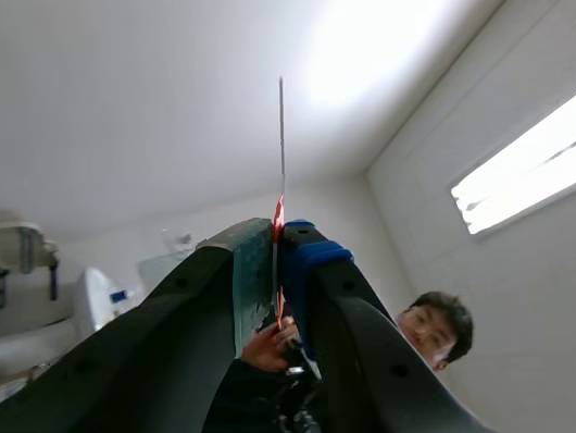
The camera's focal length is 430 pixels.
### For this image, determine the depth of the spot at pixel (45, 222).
2.119 metres.

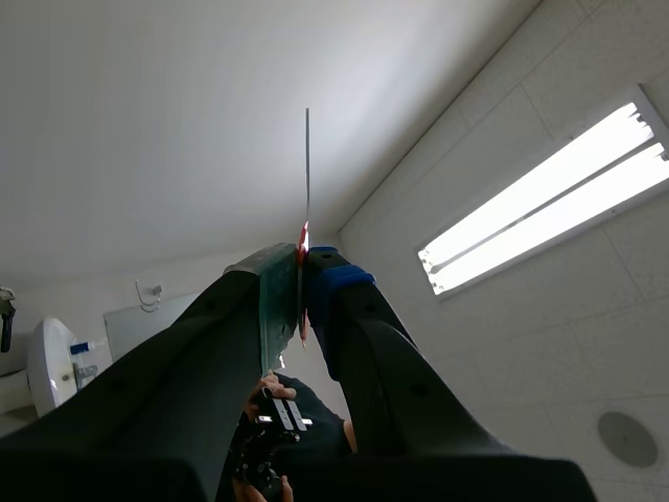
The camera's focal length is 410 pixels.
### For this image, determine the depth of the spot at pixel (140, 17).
1.016 metres.

